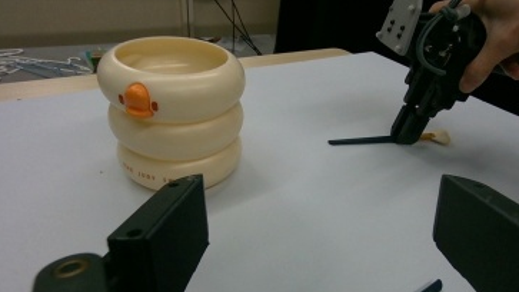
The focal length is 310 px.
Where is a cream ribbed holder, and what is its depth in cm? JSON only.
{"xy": [172, 78], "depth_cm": 19.5}
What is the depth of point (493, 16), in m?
0.274
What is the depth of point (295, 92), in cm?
44.8
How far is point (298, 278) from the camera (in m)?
0.206
